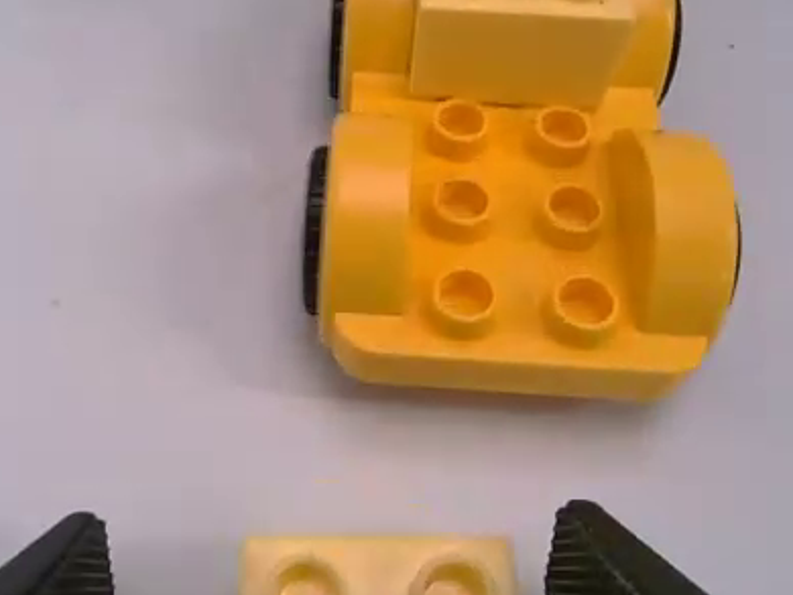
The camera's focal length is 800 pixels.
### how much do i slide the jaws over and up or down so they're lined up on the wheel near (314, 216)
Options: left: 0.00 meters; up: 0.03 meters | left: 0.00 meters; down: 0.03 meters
left: 0.00 meters; up: 0.03 meters

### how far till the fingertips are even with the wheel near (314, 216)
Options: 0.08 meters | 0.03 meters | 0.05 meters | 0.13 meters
0.03 meters

